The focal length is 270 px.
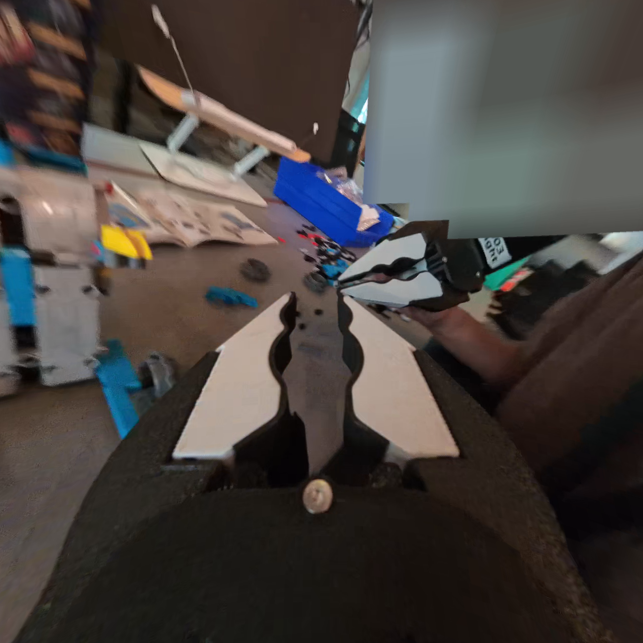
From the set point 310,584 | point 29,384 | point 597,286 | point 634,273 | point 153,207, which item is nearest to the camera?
point 310,584

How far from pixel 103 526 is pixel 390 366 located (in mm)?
77

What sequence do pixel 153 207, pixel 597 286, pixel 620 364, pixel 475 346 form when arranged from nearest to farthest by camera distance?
pixel 620 364, pixel 597 286, pixel 153 207, pixel 475 346

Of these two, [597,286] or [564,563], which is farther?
[597,286]

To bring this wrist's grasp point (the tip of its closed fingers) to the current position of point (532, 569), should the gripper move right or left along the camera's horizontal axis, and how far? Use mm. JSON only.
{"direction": "right", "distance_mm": 36}

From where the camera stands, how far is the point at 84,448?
14.8cm

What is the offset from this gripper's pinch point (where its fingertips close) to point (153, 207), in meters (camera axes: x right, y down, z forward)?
(-0.227, -0.140, 0.213)

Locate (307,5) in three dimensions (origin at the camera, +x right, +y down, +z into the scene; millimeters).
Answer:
(-24, -553, 472)

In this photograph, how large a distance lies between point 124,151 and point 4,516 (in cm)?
56.8

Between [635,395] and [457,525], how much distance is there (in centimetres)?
24.9

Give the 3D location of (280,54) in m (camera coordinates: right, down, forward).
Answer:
(-0.072, -0.466, 0.470)

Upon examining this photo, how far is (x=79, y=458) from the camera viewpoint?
0.472 feet

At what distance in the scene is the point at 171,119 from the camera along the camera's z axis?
2200mm

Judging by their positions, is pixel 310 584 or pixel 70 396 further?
pixel 70 396

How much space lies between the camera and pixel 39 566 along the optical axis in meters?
0.113

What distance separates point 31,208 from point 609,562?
1.228ft

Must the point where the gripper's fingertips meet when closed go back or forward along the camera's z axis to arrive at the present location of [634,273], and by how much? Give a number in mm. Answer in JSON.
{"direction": "forward", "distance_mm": 98}

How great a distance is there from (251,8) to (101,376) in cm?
57.5

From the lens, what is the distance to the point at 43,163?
0.419 feet

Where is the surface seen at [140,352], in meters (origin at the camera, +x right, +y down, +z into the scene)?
(-0.139, 0.024, 0.207)

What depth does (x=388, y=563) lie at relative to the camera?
43 mm

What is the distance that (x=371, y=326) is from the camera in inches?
4.21

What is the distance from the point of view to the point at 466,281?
26.4 cm

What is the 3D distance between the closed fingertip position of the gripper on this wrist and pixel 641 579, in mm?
252

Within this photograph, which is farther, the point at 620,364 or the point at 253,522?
the point at 620,364

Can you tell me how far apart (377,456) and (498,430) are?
0.102 ft

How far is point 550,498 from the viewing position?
0.227m
